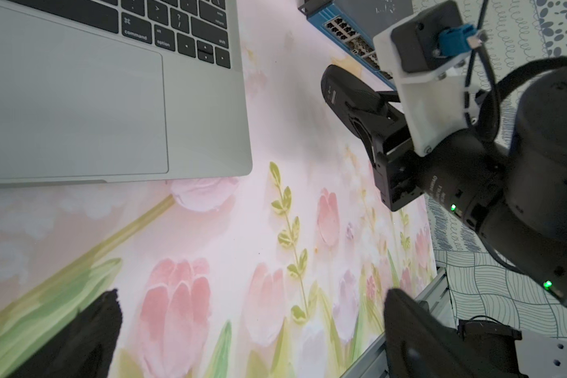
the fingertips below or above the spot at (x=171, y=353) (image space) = above
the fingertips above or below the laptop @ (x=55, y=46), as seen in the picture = below
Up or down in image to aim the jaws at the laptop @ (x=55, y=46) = up
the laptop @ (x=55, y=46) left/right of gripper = left
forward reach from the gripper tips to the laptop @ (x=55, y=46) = 4.2 in
